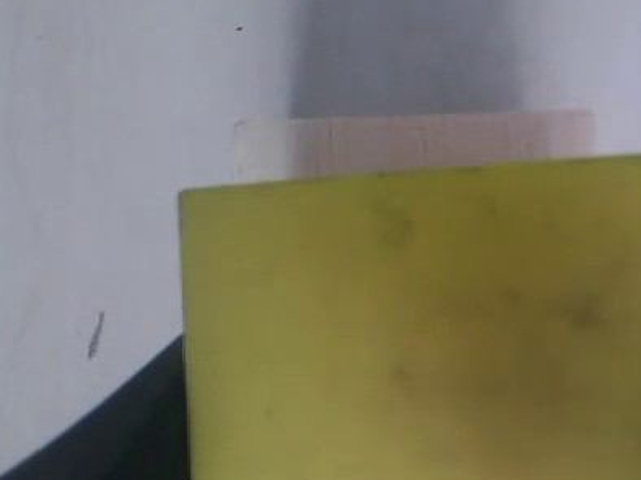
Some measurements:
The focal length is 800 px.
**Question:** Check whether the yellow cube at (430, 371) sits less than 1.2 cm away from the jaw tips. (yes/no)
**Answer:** no

